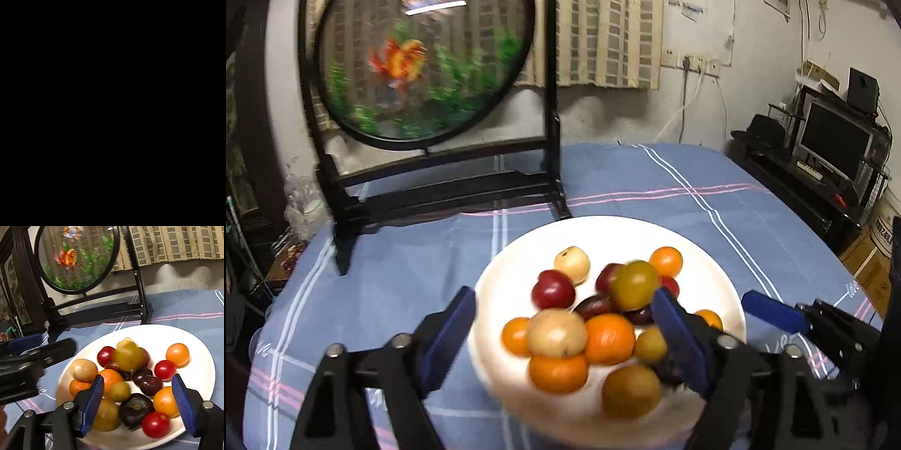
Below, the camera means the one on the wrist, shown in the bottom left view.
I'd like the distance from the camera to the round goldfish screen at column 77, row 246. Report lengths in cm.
33.7 centimeters.
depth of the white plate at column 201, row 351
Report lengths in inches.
7.4 inches.
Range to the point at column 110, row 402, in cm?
16.9 centimeters.
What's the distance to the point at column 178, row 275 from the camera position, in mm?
823 millimeters.
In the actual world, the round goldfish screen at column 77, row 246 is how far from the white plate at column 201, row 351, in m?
0.396 meters.
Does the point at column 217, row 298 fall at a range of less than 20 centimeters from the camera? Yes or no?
No.
